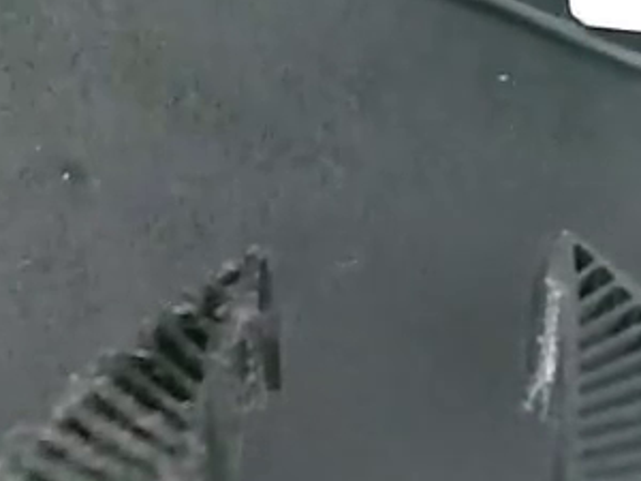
The range from the camera to the point at (402, 50) is 0.181 meters.
Seen from the camera, of the point at (379, 366) and the point at (633, 458) the further one is the point at (379, 366).
The photo places the point at (334, 257) at a depth of 0.193 meters.
The camera is separated from the point at (526, 236) by 0.197 meters.
